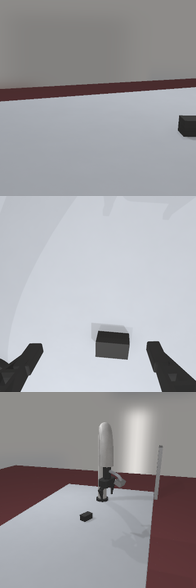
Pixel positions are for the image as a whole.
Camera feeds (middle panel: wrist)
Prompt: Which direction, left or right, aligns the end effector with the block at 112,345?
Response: right

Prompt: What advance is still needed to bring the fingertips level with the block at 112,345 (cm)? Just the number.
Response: 14.5

